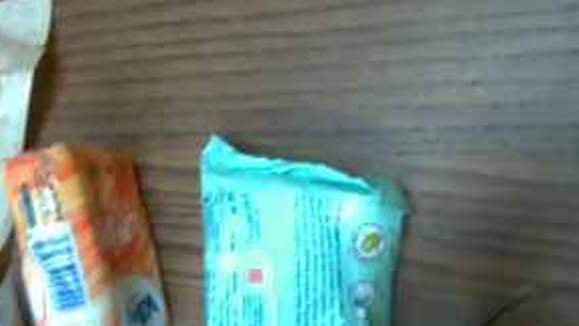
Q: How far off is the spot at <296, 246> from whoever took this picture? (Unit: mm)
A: about 229 mm
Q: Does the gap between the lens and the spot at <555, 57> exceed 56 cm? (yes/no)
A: no
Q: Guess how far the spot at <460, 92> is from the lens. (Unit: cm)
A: about 24.0 cm
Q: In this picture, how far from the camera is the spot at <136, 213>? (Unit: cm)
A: about 26.4 cm
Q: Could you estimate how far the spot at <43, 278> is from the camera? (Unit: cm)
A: about 22.6 cm
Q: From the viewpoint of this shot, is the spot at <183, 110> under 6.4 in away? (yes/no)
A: no
